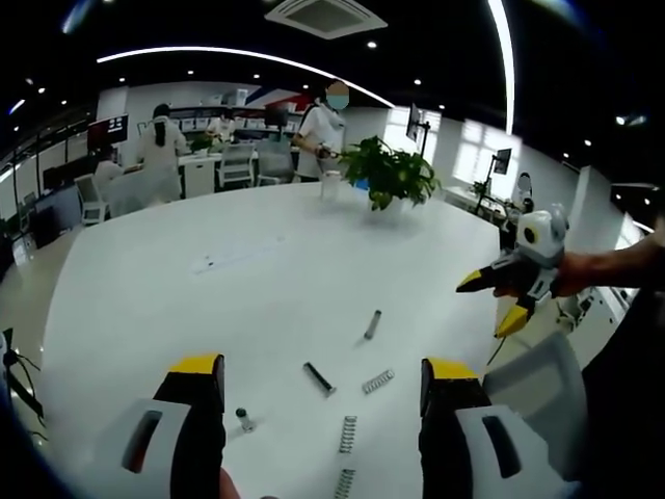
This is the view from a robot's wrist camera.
Which is at less depth: pixel (x=228, y=381) or pixel (x=330, y=173)? Pixel (x=228, y=381).
Length of the straight line joining pixel (x=348, y=235) and pixel (x=368, y=292)? 28.6 cm.
Which one's nearer, pixel (x=181, y=177) or pixel (x=348, y=235)? Pixel (x=348, y=235).
what's the gap in depth from pixel (x=368, y=292) to pixel (x=255, y=84) 369.2 cm.
For this image, is pixel (x=162, y=369) less than 10 cm away from the camera? Nope.
Distance between pixel (x=181, y=177) and pixel (x=162, y=369) please 279.0 cm.
